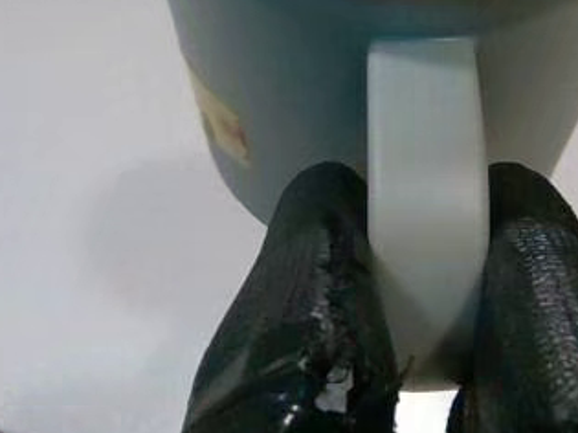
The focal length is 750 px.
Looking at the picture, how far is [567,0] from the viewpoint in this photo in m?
0.079

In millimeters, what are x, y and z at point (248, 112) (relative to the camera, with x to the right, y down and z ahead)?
(-6, -17, 119)

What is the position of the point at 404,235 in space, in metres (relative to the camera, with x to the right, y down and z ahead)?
(0.011, 0.002, 0.073)

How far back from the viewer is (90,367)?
283 millimetres

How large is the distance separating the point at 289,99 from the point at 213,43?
1.4 cm

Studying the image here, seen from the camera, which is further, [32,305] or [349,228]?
[32,305]

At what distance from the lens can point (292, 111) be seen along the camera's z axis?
0.109 meters

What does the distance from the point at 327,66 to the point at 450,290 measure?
0.109 ft

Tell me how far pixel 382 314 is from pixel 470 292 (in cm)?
1.0

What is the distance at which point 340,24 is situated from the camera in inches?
3.21

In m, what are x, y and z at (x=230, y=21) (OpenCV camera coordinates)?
(-0.008, -0.026, 0.096)

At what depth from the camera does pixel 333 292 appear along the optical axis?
0.066 metres

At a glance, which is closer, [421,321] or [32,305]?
[421,321]

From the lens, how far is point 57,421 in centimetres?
26.6

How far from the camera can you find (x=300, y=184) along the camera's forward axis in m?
0.085

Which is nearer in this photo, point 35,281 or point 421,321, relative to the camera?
point 421,321

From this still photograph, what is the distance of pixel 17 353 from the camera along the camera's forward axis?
29.0 centimetres

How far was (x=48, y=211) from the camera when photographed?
35.4cm

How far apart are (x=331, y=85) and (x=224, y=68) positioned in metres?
0.024

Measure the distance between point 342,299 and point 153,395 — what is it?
22.0 cm
